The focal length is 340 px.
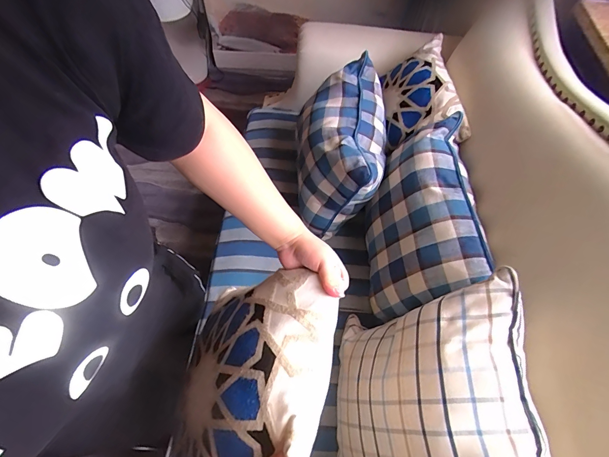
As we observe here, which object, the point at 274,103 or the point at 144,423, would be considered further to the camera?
the point at 274,103

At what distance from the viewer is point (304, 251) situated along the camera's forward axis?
0.505m

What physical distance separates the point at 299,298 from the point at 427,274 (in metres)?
0.357

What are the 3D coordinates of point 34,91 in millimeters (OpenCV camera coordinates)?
(-148, -75, 188)

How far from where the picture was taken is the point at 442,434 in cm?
51.0

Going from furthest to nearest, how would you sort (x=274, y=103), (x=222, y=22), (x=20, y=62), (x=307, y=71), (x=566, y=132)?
(x=222, y=22) → (x=274, y=103) → (x=307, y=71) → (x=566, y=132) → (x=20, y=62)

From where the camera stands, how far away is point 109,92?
239mm

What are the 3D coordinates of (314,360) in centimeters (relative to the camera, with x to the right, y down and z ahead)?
(1.3, 17.5, 45.6)

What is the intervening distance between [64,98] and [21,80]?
0.022 m

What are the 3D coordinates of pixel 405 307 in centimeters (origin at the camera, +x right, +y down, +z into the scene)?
(23.1, 18.1, 78.5)

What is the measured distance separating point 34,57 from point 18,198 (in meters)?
0.080

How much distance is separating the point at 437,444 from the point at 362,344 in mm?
269

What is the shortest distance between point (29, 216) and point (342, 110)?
82.4cm

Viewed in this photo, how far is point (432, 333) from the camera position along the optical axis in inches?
23.13

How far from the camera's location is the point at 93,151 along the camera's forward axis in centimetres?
22.6

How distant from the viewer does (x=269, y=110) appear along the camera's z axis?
1343mm

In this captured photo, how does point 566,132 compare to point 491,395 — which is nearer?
point 491,395

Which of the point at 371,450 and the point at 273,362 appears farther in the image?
the point at 371,450

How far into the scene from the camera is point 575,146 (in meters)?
0.720

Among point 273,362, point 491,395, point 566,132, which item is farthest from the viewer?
point 566,132

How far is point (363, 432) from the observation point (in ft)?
2.123

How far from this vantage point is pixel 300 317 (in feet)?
1.549

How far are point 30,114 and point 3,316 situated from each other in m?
0.119
